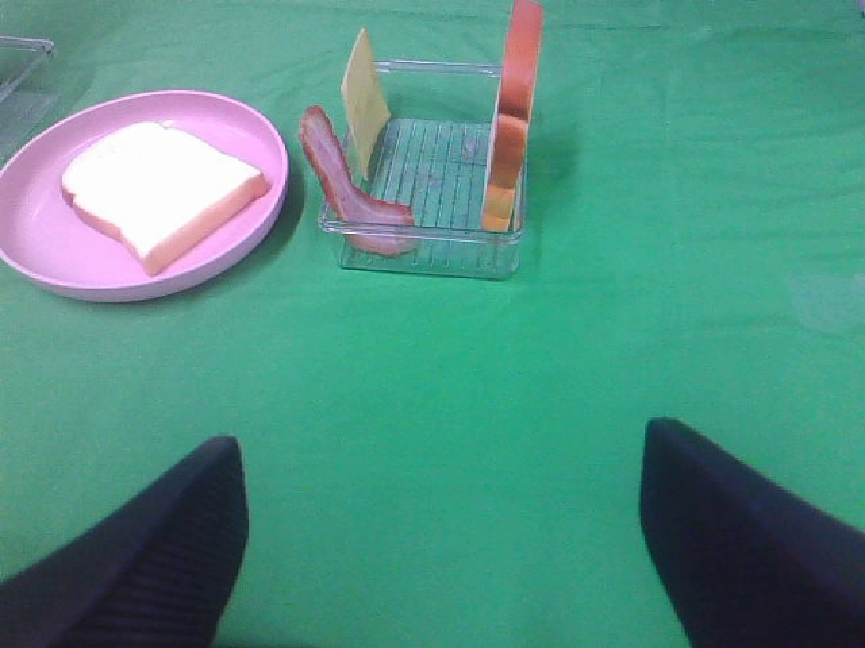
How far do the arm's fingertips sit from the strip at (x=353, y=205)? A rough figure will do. My estimate: 0.35 m.
